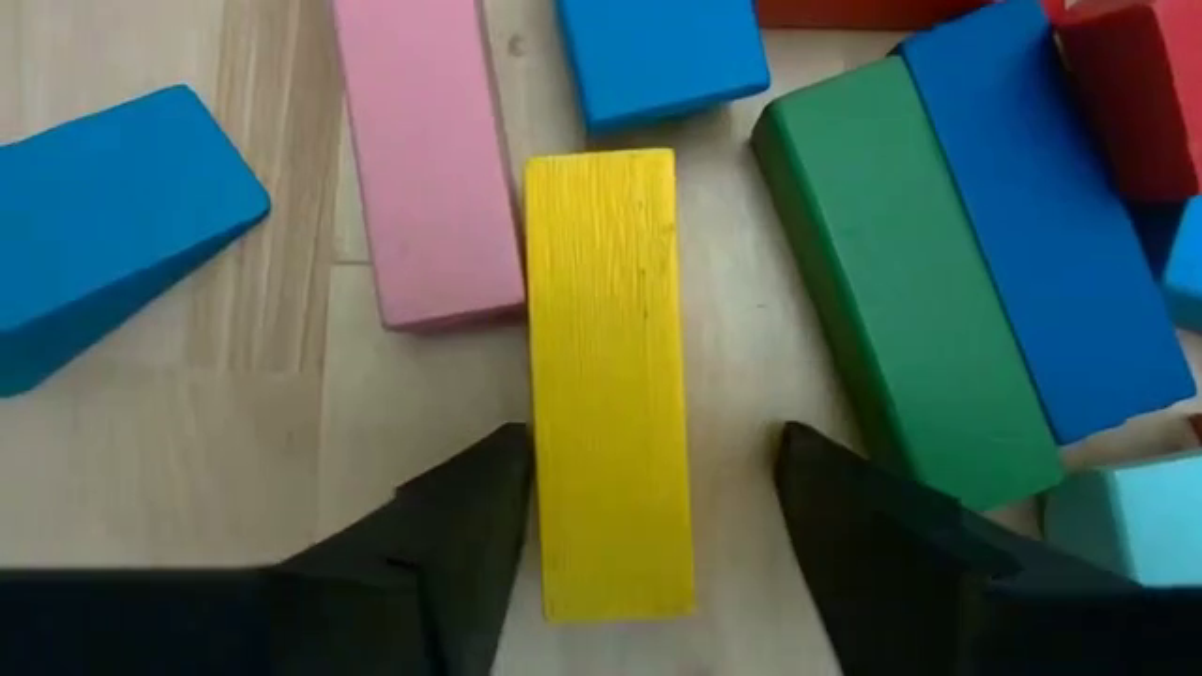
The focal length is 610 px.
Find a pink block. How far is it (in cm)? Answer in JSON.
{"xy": [429, 158], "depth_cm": 10.3}
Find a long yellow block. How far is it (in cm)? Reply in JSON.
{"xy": [601, 378], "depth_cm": 10.0}
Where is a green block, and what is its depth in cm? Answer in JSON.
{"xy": [902, 320], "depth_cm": 10.0}
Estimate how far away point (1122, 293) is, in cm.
9.9
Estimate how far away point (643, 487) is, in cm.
9.9
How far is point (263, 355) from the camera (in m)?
0.12
